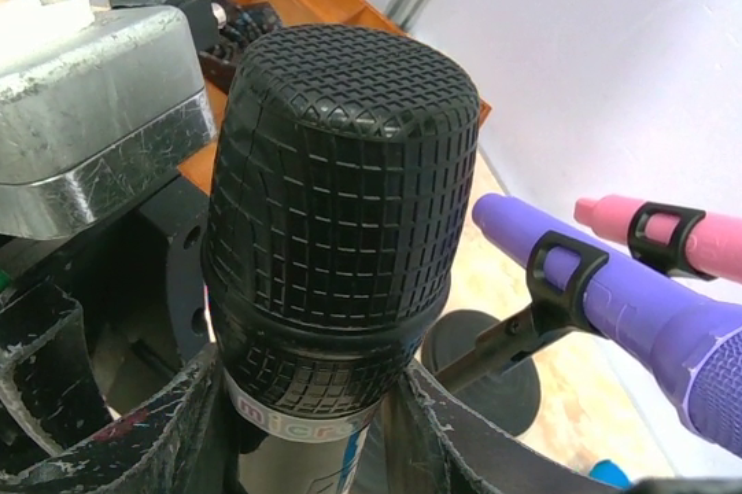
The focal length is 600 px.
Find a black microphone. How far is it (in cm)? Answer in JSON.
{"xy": [344, 163], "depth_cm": 8.0}
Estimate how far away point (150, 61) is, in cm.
9.2
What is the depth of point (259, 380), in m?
0.109
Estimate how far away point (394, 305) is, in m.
0.095
